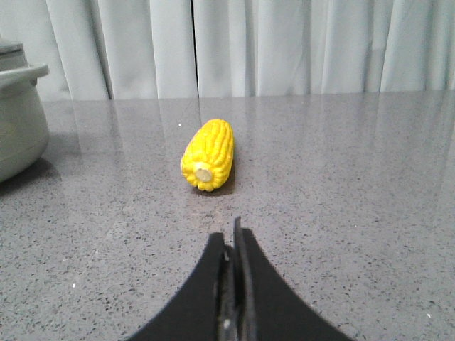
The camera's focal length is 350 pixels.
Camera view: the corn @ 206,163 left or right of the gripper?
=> Hmm, left.
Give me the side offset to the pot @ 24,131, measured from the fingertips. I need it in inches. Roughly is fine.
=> 9 inches to the left, roughly.
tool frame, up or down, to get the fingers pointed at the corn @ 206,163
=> The gripper should go down.
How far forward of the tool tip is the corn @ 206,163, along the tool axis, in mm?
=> The corn @ 206,163: 220 millimeters.
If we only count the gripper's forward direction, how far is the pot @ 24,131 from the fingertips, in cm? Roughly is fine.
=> 28 centimeters ahead.
